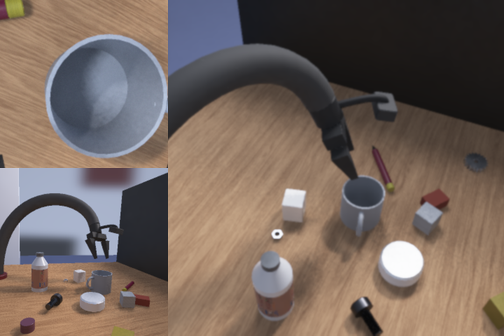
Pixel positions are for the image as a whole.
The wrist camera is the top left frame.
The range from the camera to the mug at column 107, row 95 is 25.3 cm.
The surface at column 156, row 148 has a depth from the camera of 27.0 cm.
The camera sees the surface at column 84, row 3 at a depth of 24.7 cm.
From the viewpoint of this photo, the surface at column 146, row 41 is 26.0 cm away.
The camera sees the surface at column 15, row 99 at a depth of 24.1 cm.
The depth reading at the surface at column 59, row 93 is 24.4 cm.
